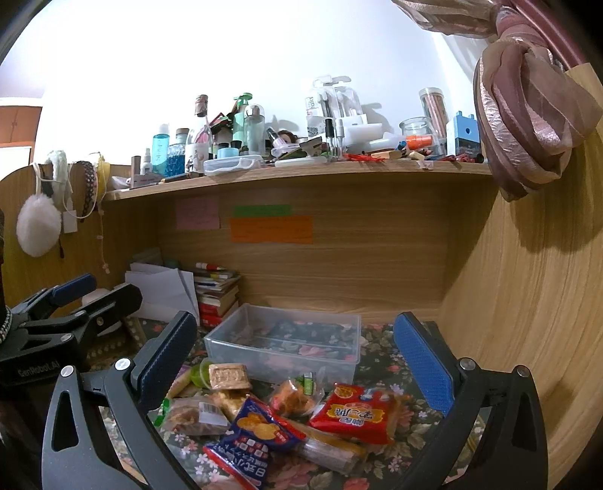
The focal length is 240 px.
the orange paper strip near (275,228) - width: 5.9cm.
the blue cracker bag near (258,431) depth value: 19.2cm.
the orange paper strip near (275,228) observed depth: 54.4cm.
